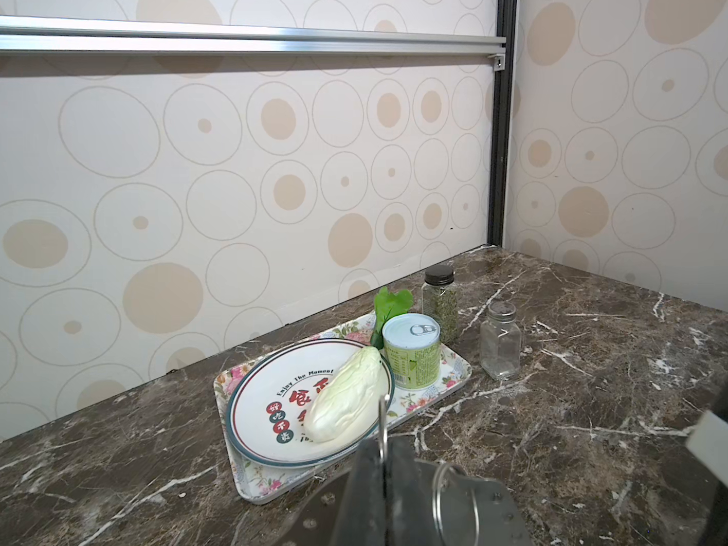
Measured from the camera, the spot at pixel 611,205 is 67 cm away.
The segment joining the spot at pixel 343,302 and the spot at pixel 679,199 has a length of 64 cm.
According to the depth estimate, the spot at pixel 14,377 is 47 cm from the camera.
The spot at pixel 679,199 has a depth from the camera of 58 cm.
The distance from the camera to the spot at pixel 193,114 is 50 cm.
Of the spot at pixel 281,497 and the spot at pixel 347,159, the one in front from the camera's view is the spot at pixel 281,497.
